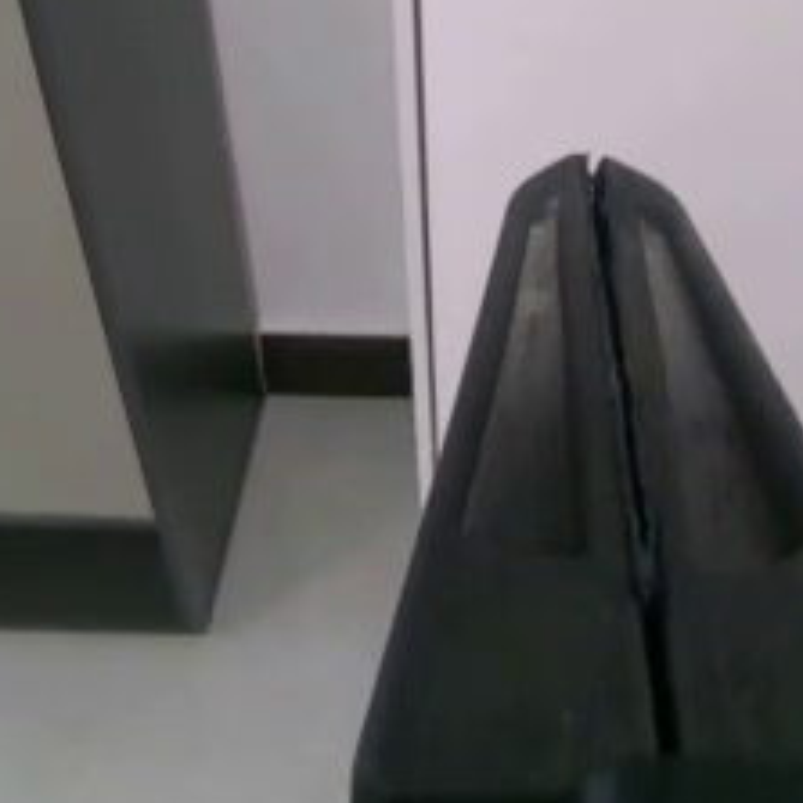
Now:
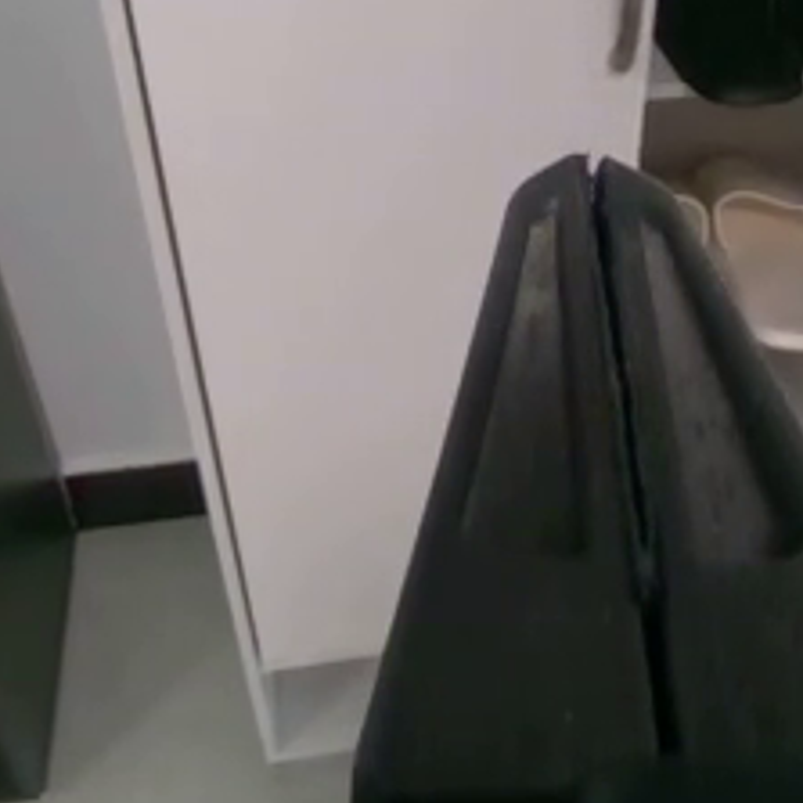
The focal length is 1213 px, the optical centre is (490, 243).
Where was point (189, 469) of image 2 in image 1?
[398, 345]
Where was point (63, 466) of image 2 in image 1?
[261, 323]
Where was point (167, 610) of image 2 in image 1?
[347, 483]
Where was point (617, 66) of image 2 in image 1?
out of view
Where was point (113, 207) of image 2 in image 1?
[347, 48]
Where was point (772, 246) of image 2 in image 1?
out of view
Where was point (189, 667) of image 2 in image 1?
[363, 541]
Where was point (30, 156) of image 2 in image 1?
out of view
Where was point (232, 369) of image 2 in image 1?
[461, 172]
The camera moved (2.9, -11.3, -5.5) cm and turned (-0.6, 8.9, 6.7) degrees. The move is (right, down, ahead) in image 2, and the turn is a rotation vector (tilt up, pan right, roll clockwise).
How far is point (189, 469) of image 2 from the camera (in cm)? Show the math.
In image 1: (398, 345)
Lens distortion: small
Without the rotation = (398, 345) rotated by (0.6, -8.9, -6.7) degrees = (218, 356)
Shift in y = 356 − 469 = -113 px
Pixels from centre = 356 − 243 = 113 px
Depth = (focal length × move down − pixels from centre × move ahead) / shift = (1213 × (-11.3) − 113 × (-5.5)) / (-113) = (-13706.9 − (-621.5)) / (-113) = -13085.4 / (-113) = 115.8 cm
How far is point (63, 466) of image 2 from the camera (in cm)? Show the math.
In image 1: (261, 323)
Lens distortion: small
Without the rotation = (261, 323) rotated by (0.6, -8.9, -6.7) degrees = (70, 352)
Shift in y = 352 − 466 = -114 px
Pixels from centre = 352 − 243 = 109 px
Depth = (focal length × move down − pixels from centre × move ahead) / shift = (1213 × (-11.3) − 109 × (-5.5)) / (-114) = (-13706.9 − (-599.5)) / (-114) = -13107.4 / (-114) = 115.0 cm
